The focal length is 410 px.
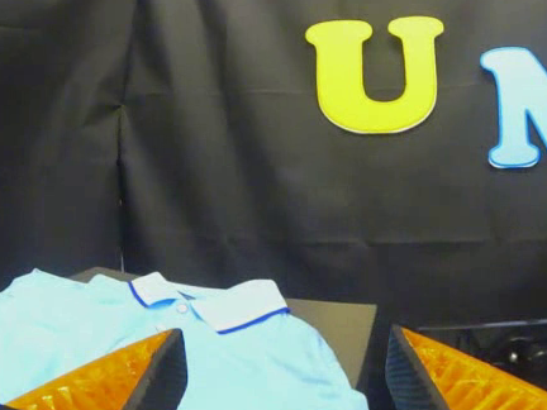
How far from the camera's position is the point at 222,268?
1010mm

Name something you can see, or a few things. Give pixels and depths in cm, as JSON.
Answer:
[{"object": "light blue polo shirt", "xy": [251, 409], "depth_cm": 22.6}]

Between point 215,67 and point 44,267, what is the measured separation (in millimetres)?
674

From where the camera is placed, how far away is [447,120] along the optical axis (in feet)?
2.74

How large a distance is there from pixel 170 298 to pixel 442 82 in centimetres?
77.8

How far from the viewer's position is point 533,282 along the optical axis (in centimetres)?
77.3

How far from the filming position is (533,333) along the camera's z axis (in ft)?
1.03

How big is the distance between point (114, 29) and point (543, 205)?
3.717ft

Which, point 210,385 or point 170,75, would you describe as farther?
point 170,75

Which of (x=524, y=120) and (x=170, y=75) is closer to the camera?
(x=524, y=120)

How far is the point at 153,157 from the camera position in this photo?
97.7 centimetres

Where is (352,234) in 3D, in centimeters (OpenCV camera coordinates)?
(18.0, 8.0, 93.3)

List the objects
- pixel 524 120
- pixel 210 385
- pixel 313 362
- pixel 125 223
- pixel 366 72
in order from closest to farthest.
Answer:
1. pixel 210 385
2. pixel 313 362
3. pixel 524 120
4. pixel 366 72
5. pixel 125 223

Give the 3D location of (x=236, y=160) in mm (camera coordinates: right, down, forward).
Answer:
(-89, -121, 973)

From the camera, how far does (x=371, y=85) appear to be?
2.939ft

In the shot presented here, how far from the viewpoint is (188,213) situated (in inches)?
39.19

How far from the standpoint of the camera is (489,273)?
0.81 metres

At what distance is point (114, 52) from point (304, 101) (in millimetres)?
505
